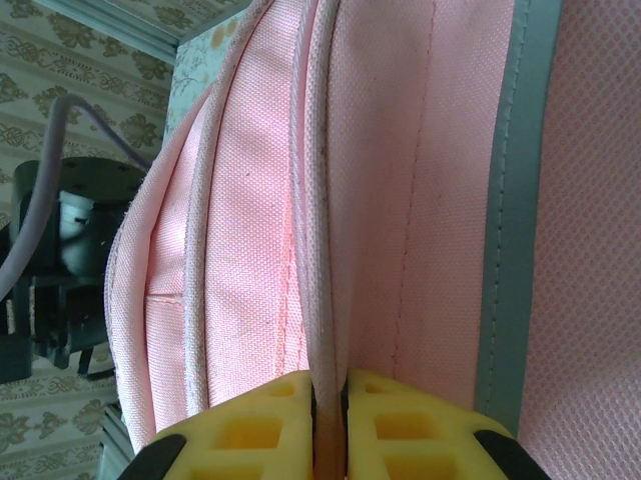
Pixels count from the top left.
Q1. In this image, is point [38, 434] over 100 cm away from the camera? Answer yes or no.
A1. no

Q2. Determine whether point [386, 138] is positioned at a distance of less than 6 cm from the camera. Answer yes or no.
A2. no

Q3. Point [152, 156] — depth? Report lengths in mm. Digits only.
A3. 796

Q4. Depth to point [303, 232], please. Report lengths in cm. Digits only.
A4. 8.7

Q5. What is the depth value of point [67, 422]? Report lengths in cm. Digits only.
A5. 71.8

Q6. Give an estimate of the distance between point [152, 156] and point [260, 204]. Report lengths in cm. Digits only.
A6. 77.6

